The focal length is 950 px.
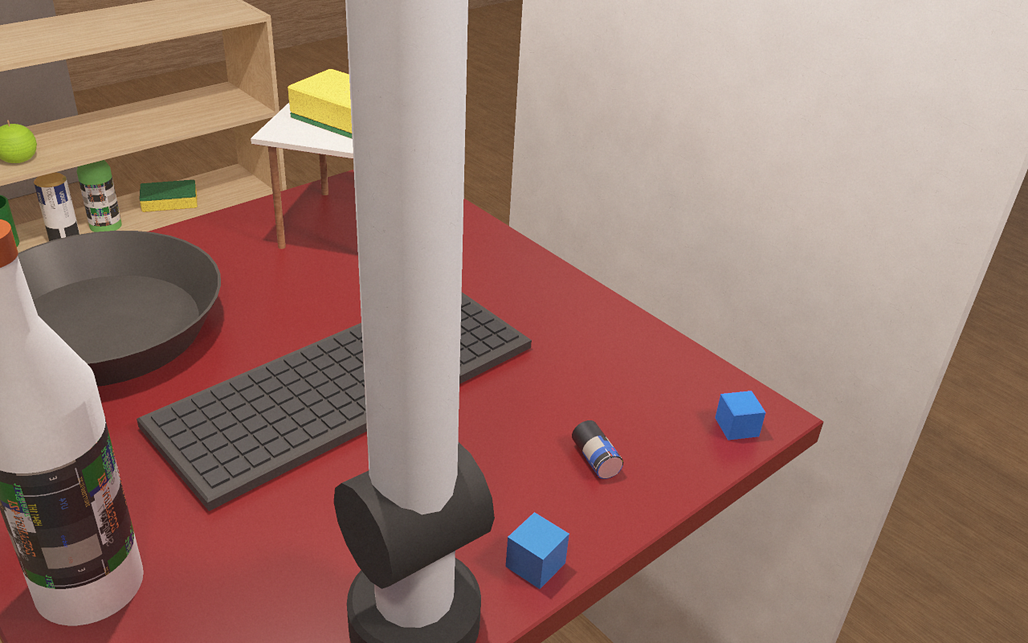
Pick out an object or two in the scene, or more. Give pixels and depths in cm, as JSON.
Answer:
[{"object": "block", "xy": [536, 550], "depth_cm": 71.3}, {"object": "cube", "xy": [740, 415], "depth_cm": 86.0}]

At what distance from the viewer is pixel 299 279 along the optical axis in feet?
3.47

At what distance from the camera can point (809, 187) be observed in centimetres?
110.2

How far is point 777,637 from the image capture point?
1.42 meters

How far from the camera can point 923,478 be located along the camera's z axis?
2.19 metres

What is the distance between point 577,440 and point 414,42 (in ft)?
1.62

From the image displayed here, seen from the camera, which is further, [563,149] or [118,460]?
[563,149]

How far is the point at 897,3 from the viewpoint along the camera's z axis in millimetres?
949

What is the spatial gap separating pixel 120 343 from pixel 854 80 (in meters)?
0.81

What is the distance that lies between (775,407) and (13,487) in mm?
655

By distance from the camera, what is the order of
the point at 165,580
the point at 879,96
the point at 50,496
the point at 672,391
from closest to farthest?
the point at 50,496, the point at 165,580, the point at 672,391, the point at 879,96

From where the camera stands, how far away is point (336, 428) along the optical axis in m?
0.84

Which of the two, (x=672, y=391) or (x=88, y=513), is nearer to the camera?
(x=88, y=513)

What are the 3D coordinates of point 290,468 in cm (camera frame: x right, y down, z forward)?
(-19.1, 12.6, 81.1)

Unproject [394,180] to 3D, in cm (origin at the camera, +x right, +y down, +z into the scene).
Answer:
(-5.7, -6.8, 45.5)

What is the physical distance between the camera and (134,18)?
1686 millimetres

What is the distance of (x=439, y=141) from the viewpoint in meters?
0.45

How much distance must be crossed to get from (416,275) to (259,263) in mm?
640
